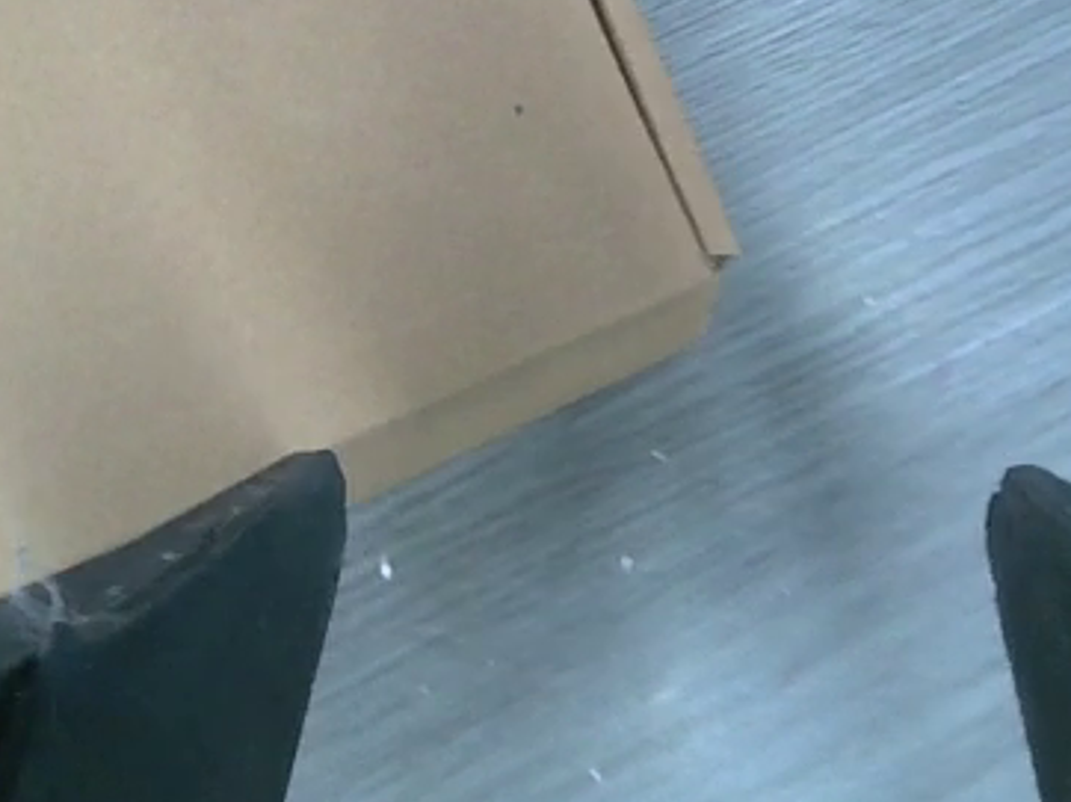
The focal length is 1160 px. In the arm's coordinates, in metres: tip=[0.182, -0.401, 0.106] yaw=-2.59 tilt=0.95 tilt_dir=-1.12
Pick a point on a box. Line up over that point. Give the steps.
Box: at (208, 116)
Going straight down, the gripper lands at: (596, 452)
Offset right in the image ≈ -0.065 m
Offset up in the image ≈ 0.052 m
Image right, in the arm's axes = (cos(yaw), sin(yaw)) = (cos(-2.59), sin(-2.59)) = (-0.852, -0.524)
Image up, in the arm's axes = (-sin(yaw), cos(yaw)) = (0.524, -0.852)
Move = offset right × image right + offset up × image up = -0.065 × (-0.852, -0.524) + 0.052 × (0.524, -0.852) = (0.083, -0.010) m
Target = tip + move = (0.182, -0.401) + (0.083, -0.010) = (0.265, -0.411) m
Length of the move = √(0.083² + (-0.010)²) = 0.084 m
Lined up before the move (within 0.02 m)? 0.084 ≥ 0.02, so no
